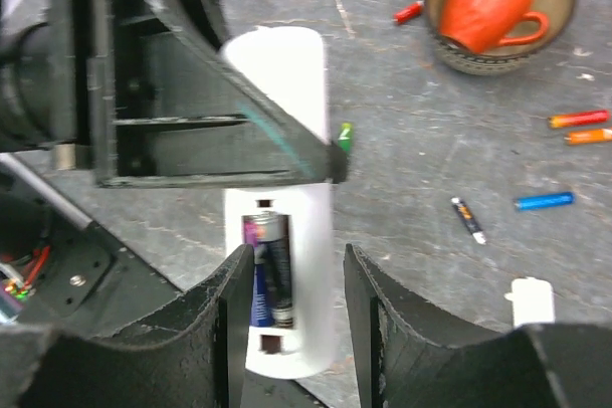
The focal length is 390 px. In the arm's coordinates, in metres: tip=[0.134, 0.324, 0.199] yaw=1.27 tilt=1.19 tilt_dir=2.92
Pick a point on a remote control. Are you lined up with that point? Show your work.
Remote control: pixel (308, 266)
Going straight down, the gripper lands at: (299, 257)
Error right in the picture ≈ 0.002 m
Error up in the picture ≈ -0.004 m
Picture right, in the arm's axes = (cos(yaw), sin(yaw)) = (cos(1.27), sin(1.27)) = (0.296, 0.955)
Picture up, in the arm's axes = (-sin(yaw), cos(yaw)) = (-0.955, 0.296)
Move = error right × picture right + error up × picture up = 0.002 × (0.296, 0.955) + (-0.004) × (-0.955, 0.296) = (0.004, 0.001) m
New position = tip + move = (0.134, 0.324) + (0.004, 0.001) = (0.138, 0.325) m
Length of the move = √(0.004² + 0.001²) = 0.004 m
Lined up (within 0.02 m)? 0.004 < 0.02, so yes
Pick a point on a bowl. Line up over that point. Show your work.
Bowl: pixel (466, 61)
Going straight down, the gripper lands at: (299, 257)
Error right in the picture ≈ 0.108 m
Error up in the picture ≈ 0.172 m
Picture right, in the arm's axes = (cos(yaw), sin(yaw)) = (cos(1.27), sin(1.27)) = (0.296, 0.955)
Picture up, in the arm's axes = (-sin(yaw), cos(yaw)) = (-0.955, 0.296)
Move = error right × picture right + error up × picture up = 0.108 × (0.296, 0.955) + 0.172 × (-0.955, 0.296) = (-0.132, 0.154) m
New position = tip + move = (0.134, 0.324) + (-0.132, 0.154) = (0.002, 0.478) m
Length of the move = √((-0.132)² + 0.154²) = 0.203 m
Already lined up (within 0.02 m)? 0.203 ≥ 0.02, so no
